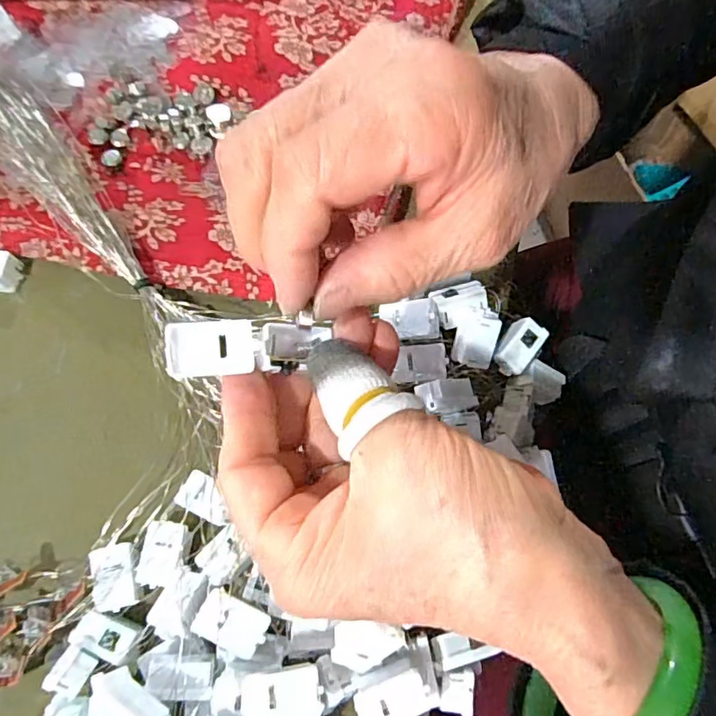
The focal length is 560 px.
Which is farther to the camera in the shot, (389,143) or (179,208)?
(179,208)

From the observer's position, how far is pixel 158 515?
0.825 ft

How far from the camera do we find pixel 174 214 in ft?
0.98

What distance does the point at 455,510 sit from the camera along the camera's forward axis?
144mm

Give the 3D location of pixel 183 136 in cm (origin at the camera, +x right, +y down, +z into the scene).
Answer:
(-9.2, -11.7, 31.5)

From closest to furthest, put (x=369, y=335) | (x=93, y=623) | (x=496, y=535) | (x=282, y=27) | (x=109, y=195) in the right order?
(x=496, y=535), (x=369, y=335), (x=93, y=623), (x=109, y=195), (x=282, y=27)

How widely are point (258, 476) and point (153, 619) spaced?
0.337 feet

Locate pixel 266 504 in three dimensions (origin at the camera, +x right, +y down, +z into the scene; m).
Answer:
(-0.027, 0.044, 0.165)

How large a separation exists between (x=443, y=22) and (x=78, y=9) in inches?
8.16

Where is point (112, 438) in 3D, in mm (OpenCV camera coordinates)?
(-116, 40, 271)

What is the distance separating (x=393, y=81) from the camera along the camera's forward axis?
14.5 cm

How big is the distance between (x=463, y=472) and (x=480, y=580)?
28 millimetres

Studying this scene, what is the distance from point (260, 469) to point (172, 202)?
0.605 feet

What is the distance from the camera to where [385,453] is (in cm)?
15.1

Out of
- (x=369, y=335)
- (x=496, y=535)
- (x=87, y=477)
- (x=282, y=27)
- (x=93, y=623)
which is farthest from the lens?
(x=282, y=27)

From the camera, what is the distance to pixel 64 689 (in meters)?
0.22

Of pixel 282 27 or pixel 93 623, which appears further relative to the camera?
pixel 282 27

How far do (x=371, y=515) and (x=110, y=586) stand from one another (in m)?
0.15

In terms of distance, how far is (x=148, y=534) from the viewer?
248 millimetres

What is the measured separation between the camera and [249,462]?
175mm

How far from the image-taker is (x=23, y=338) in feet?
0.96

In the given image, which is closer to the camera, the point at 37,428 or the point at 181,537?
the point at 181,537

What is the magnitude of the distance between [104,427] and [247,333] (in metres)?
0.13
